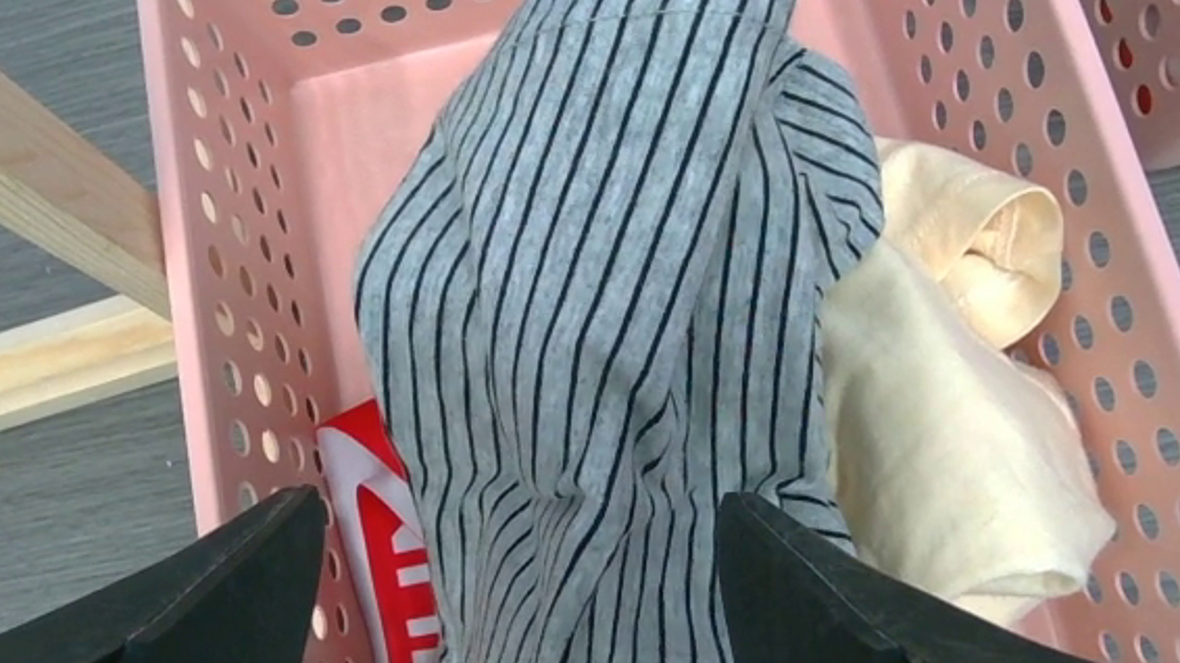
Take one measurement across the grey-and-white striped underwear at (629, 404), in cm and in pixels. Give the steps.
Real size ≈ 8.9 cm
Edges: (380, 404), (820, 404)
Apparent size = 820 − 380 = 440 px
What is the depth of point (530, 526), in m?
0.176
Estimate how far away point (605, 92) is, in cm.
15.6
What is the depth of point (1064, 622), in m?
0.242
